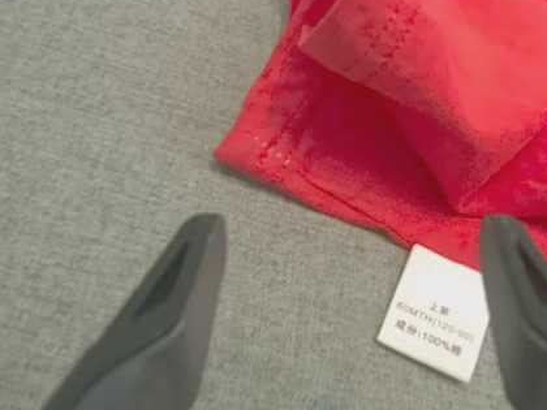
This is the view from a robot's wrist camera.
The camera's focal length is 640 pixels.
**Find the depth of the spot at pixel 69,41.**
7.2 inches

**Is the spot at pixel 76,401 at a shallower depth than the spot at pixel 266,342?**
yes

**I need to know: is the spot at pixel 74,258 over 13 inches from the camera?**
no

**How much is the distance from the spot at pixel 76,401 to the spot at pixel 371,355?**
3.7 inches

